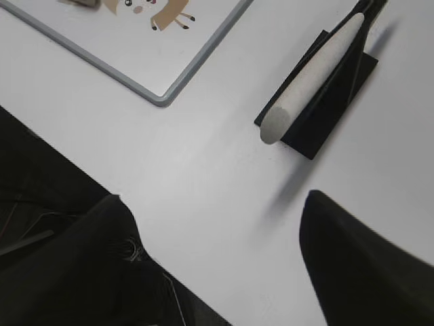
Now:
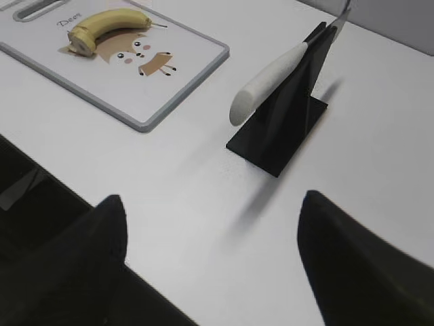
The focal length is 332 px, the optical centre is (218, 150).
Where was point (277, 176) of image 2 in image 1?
[311, 158]
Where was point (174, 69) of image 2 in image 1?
[192, 19]
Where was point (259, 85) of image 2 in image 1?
[299, 96]
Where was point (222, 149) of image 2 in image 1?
[250, 125]
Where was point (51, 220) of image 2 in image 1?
hidden
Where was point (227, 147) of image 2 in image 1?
[256, 122]
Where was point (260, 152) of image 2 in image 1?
[294, 135]
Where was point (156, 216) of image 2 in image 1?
[182, 209]
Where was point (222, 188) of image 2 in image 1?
[250, 175]
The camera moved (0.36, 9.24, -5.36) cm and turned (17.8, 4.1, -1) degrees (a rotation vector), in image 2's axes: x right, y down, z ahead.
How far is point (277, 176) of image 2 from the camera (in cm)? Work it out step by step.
Match in image 1: (311, 158)
Lens distortion: small
Without the rotation = (311, 158) rotated by (-17.8, -4.1, 1) degrees = (289, 266)
Shift in y = 266 − 176 = 90 px
Pixels from centre = 266 − 150 = 116 px
Depth = (focal length × move down − pixels from centre × move ahead) / shift = (332 × 9.24 − 116 × (-5.36)) / 90 = (3067.68 − (-621.76)) / 90 = 3689.44 / 90 = 41.0 cm
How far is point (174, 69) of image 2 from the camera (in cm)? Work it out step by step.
Match in image 1: (192, 19)
Lens distortion: small
Without the rotation = (192, 19) rotated by (-17.8, -4.1, 1) degrees = (172, 127)
Shift in y = 127 − 69 = 58 px
Pixels from centre = 127 − 150 = -23 px
Depth = (focal length × move down − pixels from centre × move ahead) / shift = (332 × 9.24 − (-23) × (-5.36)) / 58 = (3067.68 − 123.28) / 58 = 2944.4 / 58 = 50.8 cm
